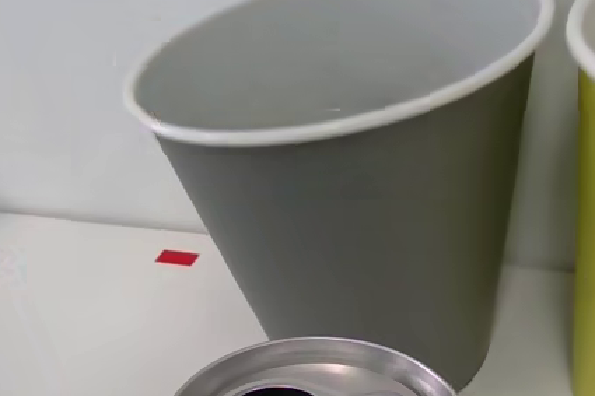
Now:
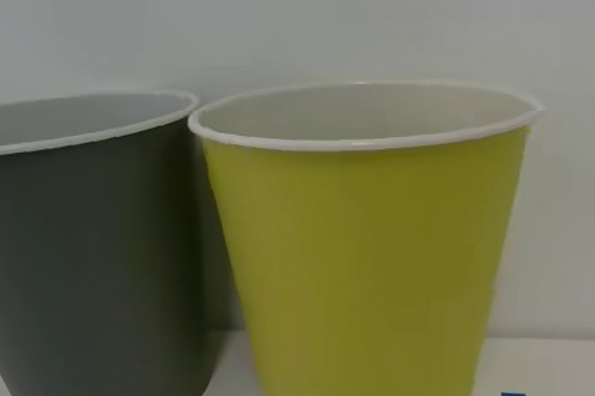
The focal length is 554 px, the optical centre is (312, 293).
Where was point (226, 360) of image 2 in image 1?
[506, 307]
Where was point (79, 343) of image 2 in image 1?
[373, 329]
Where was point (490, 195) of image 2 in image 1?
out of view
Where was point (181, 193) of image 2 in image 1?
[518, 138]
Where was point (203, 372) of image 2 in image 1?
[490, 334]
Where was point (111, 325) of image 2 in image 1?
[413, 311]
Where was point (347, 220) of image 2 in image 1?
out of view
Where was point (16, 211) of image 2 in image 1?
[323, 197]
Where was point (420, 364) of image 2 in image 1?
out of view
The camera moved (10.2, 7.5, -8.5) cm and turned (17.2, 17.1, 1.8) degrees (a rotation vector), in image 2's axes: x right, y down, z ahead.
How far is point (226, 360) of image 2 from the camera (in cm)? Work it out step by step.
Match in image 1: (506, 307)
Lens distortion: small
With the camera's turn undone = (506, 307) rotated by (-17.2, -17.1, -1.8) degrees = (340, 472)
Parallax in x = 340 - 226 = 114 px
Pixels from centre = 340 - 312 = 28 px
Depth = (focal length * move right - pixels from centre * move ahead) / parallax = (554 * 10.2 - 28 * (-8.5)) / 114 = (5650.8 - (-238)) / 114 = 5888.8 / 114 = 51.7 cm
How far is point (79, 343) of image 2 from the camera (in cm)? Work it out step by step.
Match in image 1: (373, 329)
Lens distortion: small
With the camera's turn undone = (373, 329) rotated by (-17.2, -17.1, -1.8) degrees = (207, 508)
Parallax in y = 508 - 343 = 165 px
Pixels from centre = 508 - 293 = 215 px
Depth = (focal length * move down - pixels from centre * move ahead) / parallax = (554 * 7.5 - 215 * (-8.5)) / 165 = (4155 - (-1827.5)) / 165 = 5982.5 / 165 = 36.3 cm
